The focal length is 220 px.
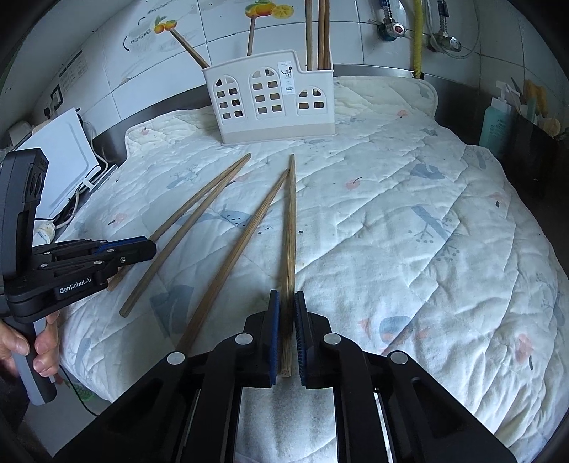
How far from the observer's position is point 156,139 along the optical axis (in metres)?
0.448

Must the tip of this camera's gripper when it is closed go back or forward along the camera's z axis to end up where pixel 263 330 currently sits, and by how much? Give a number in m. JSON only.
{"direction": "back", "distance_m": 0.042}

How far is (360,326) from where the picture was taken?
0.359 feet

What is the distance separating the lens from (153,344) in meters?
0.116

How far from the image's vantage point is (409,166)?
0.213 metres

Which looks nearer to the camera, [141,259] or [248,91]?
[141,259]

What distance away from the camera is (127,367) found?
0.338 feet

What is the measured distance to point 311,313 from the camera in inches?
3.96

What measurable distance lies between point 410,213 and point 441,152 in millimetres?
173

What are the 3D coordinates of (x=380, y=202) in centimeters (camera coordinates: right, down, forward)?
(8.5, -3.4, 17.6)

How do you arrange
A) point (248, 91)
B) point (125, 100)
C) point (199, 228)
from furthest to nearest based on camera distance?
point (125, 100), point (248, 91), point (199, 228)

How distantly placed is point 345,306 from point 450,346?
0.228ft

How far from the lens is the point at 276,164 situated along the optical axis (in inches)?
9.85

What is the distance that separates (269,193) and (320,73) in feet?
0.642

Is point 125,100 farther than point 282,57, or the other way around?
point 125,100

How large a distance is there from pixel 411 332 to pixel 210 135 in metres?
0.460

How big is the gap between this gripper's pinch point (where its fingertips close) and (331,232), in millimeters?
64

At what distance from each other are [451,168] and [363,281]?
211mm

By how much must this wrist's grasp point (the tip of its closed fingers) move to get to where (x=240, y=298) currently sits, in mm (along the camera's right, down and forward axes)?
(-29, -1, 5)

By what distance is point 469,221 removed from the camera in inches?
5.64

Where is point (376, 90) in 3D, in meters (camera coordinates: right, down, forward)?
(0.187, -0.306, 0.337)

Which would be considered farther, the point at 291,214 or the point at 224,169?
the point at 224,169

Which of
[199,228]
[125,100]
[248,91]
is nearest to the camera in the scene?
[199,228]

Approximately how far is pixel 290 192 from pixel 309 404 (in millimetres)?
172

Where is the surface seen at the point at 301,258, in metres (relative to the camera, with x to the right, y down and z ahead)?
(0.012, 0.011, 0.149)

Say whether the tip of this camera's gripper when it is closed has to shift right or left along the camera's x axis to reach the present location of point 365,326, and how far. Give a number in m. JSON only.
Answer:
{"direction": "right", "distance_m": 0.044}

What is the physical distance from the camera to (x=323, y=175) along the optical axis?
0.219 m
